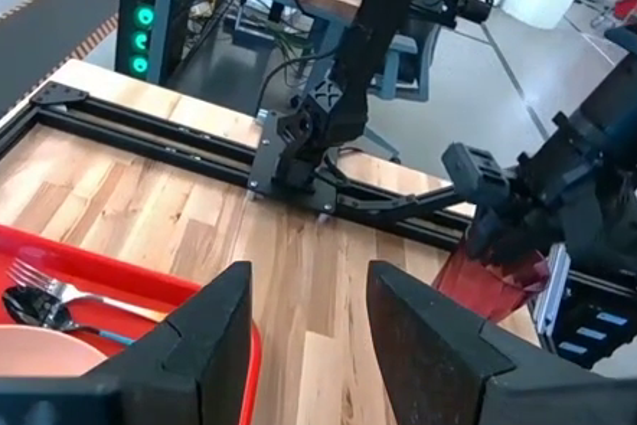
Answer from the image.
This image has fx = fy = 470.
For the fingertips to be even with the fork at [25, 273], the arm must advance 0.318 m.
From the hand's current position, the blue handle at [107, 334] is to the left.
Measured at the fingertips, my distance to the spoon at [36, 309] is 0.400 m.
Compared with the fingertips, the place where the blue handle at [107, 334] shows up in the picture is lower.
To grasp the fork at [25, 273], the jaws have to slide left.
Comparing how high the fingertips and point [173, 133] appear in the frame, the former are lower.
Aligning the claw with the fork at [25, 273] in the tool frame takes 0.261 m to the left and 0.171 m down.
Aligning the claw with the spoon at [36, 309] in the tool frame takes 0.229 m to the left and 0.183 m down.
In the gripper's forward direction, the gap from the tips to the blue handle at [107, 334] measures 0.280 m.
